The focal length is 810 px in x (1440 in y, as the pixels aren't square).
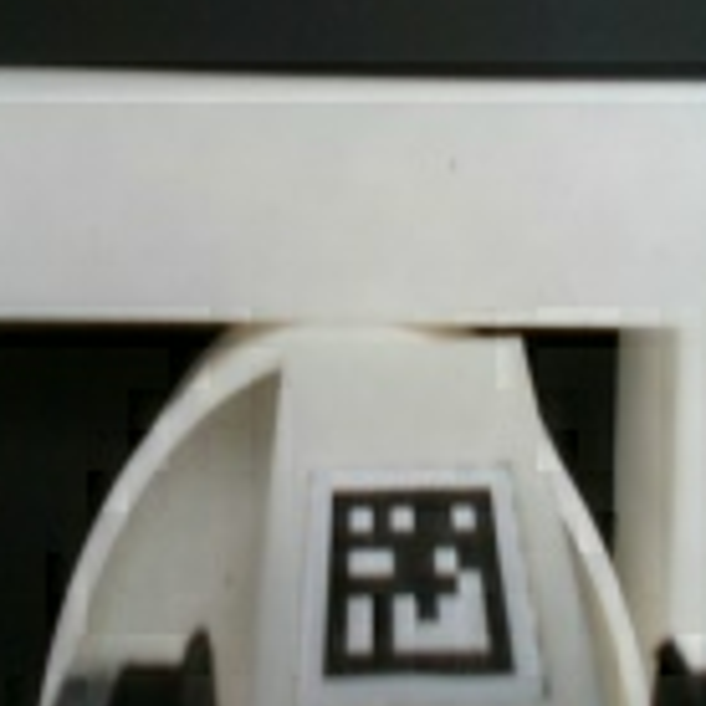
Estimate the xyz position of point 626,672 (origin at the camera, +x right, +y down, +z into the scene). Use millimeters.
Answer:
(43, 28, 128)

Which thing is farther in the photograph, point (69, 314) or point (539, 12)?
point (539, 12)

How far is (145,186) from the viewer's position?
0.119m

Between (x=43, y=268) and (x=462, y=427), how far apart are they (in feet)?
0.206

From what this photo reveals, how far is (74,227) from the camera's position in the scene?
12.0cm

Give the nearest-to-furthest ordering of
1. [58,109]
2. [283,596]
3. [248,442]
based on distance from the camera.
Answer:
[283,596]
[58,109]
[248,442]

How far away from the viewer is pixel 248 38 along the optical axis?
0.479 feet

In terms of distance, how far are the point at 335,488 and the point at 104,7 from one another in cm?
7.6

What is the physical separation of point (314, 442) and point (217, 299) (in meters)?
0.024

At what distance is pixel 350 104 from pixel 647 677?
0.073 metres

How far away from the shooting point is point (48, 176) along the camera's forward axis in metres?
0.119

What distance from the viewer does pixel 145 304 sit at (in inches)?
4.77

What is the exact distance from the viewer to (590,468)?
153mm

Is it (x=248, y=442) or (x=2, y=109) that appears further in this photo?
(x=248, y=442)

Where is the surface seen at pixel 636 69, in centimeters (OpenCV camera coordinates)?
(5.2, -2.9, 14.6)

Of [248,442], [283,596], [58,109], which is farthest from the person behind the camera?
[248,442]

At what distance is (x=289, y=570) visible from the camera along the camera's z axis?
0.300 feet

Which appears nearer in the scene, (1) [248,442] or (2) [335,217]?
(2) [335,217]

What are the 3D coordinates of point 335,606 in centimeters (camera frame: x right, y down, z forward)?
(-0.2, 1.5, 8.8)

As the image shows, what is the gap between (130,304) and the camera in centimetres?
12.1

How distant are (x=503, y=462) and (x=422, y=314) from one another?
23 mm

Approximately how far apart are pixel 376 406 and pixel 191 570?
0.172ft

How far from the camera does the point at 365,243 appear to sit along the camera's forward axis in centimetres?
12.0
